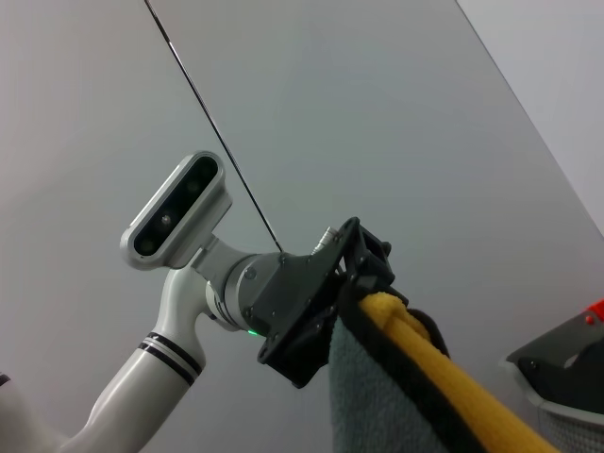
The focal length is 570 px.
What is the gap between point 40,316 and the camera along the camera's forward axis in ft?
2.441

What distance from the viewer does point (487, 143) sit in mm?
811

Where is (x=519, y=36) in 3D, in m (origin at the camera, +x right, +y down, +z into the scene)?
(0.280, -0.255, 0.767)

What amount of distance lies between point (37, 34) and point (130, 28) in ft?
0.435

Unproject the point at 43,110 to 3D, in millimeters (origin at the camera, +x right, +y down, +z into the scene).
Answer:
(-368, -163, 803)

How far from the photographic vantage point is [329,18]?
2.786 ft

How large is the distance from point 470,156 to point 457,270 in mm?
165

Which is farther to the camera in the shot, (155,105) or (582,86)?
(155,105)

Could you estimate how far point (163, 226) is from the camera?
32.0 centimetres

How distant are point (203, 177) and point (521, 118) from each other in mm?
629

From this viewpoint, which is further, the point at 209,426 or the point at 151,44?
the point at 151,44

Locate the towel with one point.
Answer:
(377,407)

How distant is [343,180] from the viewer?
0.792 metres

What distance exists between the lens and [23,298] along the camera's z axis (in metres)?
0.748

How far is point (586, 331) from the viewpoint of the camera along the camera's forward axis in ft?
2.036

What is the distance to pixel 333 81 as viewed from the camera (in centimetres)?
82.7

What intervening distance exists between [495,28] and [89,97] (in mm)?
577
